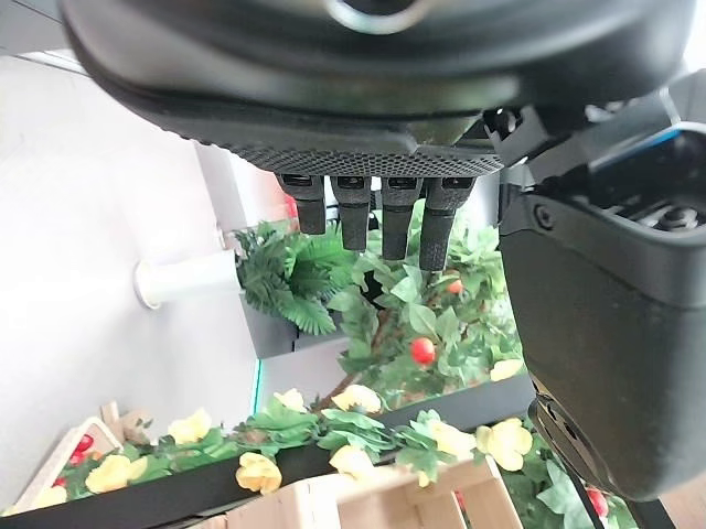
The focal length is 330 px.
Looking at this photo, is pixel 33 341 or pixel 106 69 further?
pixel 33 341

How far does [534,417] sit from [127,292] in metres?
1.825

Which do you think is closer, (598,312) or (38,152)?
(598,312)

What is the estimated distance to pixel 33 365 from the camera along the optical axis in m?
0.961

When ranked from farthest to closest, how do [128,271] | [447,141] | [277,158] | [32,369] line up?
[128,271] → [32,369] → [277,158] → [447,141]

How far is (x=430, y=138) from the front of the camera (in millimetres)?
61

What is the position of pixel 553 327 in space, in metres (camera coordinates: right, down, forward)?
(0.043, 0.012, 0.079)

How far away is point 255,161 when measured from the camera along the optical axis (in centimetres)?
8.4

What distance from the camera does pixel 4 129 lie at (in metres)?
1.015

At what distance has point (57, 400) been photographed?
1.021 meters

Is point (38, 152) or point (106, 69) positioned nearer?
point (106, 69)

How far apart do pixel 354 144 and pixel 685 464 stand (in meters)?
0.089

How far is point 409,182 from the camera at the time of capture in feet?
0.399

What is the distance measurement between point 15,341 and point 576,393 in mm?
1337

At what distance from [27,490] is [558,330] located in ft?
4.366

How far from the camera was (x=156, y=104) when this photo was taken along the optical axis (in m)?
0.054

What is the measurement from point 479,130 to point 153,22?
2.47 inches

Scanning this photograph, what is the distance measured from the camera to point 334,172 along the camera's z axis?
0.096 metres

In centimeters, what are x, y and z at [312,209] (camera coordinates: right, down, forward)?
(-2.6, -3.0, 15.2)

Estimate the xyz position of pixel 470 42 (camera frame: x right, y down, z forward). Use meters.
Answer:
(0.013, -0.030, 0.043)

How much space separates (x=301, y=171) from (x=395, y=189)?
0.043 metres

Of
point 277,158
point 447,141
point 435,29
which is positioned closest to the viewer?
point 435,29

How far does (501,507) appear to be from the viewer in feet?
1.380
